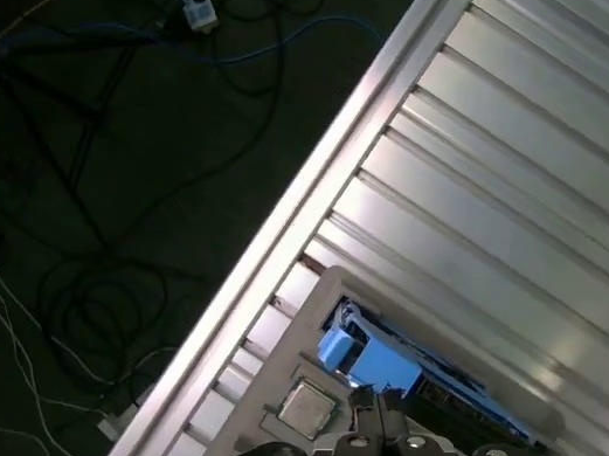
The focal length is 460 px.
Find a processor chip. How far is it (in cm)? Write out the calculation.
Location: (306, 410)
Endpoints: (293, 429), (320, 390)
Span in pixels = √((320 − 293)² + (429 − 390)²) = 47 px
True span ≈ 3.4 cm
Depth = focal length × true span / span in pixels = 460 × 3.4 / 47 = 33.3 cm
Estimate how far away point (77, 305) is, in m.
1.199
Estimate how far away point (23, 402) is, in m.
1.207
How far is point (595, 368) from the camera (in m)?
0.357
